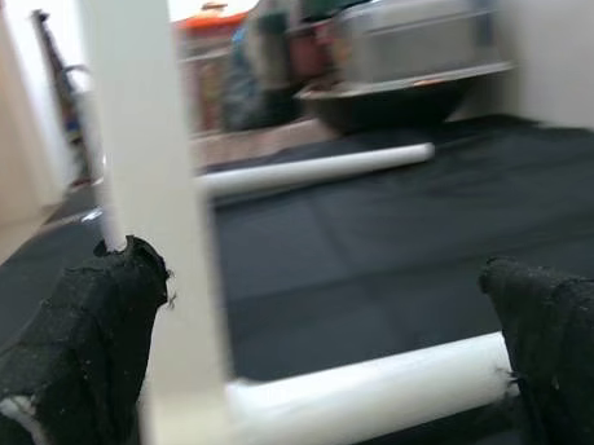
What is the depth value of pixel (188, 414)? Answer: 20.3 centimeters.
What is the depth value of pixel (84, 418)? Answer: 6.9 centimeters.
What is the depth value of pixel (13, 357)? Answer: 6.4 centimeters.
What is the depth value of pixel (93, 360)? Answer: 7.1 centimeters.
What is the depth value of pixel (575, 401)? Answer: 7.4 centimeters.
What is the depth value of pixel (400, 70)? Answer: 83.5 centimeters.
